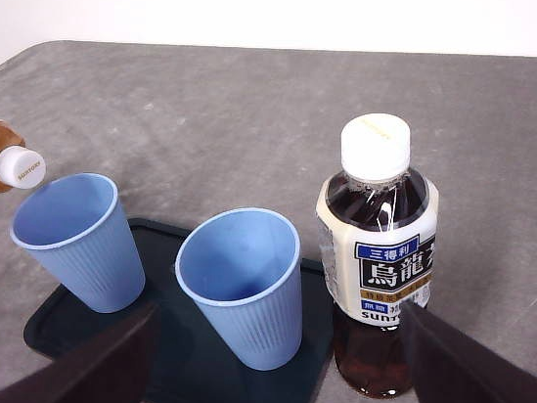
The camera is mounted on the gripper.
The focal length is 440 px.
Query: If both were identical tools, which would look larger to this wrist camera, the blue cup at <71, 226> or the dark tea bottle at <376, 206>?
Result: the dark tea bottle
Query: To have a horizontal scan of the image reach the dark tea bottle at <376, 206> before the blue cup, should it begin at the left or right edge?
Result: right
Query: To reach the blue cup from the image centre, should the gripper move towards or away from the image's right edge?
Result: away from
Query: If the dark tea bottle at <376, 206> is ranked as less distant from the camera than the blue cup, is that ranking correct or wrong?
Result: correct
